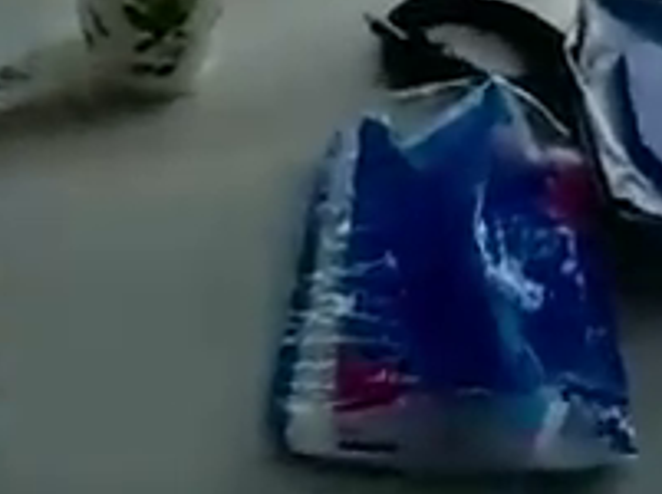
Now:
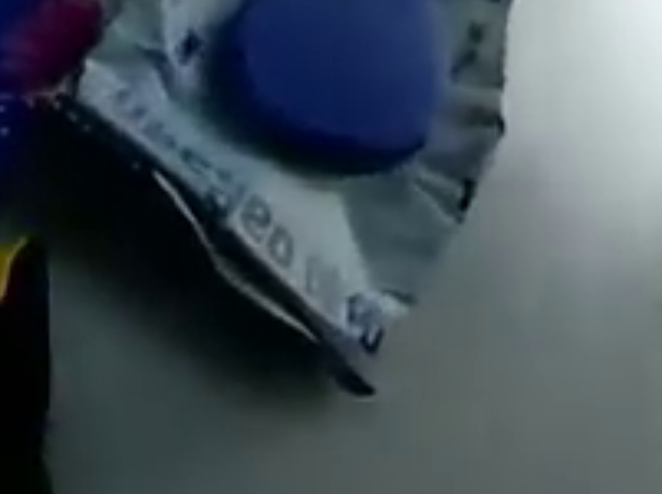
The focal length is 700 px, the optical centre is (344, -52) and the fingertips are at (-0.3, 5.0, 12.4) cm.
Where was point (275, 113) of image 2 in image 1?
out of view
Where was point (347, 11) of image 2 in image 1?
out of view
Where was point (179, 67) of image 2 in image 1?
[639, 176]
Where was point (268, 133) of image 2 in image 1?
out of view
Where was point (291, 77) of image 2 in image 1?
out of view
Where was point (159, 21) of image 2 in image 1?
[615, 155]
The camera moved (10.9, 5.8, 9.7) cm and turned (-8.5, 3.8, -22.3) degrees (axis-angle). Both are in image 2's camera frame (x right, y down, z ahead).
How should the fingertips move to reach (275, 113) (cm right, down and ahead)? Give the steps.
Match in image 1: out of view, so can't triangulate
Estimated depth ≈ 18.7 cm
Right of the camera = (x - centre x) * depth / focal length = (275 - 344) * 18.7 / 700 = -1.8 cm
Down from the camera = (y - centre y) * depth / focal length = (113 - (-52)) * 18.7 / 700 = 4.4 cm
Offset = (right, down, depth) - fingertips = (-1.8, 4.4, 18.7) - (-0.3, 5.0, 12.4) = (-1.5, -0.6, 6.3) cm
Between the fingers? no
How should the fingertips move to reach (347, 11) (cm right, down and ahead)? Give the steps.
Match in image 1: out of view, so can't triangulate
Estimated depth ≈ 23.5 cm
Right of the camera = (x - centre x) * depth / focal length = (347 - 344) * 23.5 / 700 = 0.1 cm
Down from the camera = (y - centre y) * depth / focal length = (11 - (-52)) * 23.5 / 700 = 2.1 cm
Offset = (right, down, depth) - fingertips = (0.1, 2.1, 23.5) - (-0.3, 5.0, 12.4) = (0.4, -2.9, 11.1) cm
Between the fingers? no
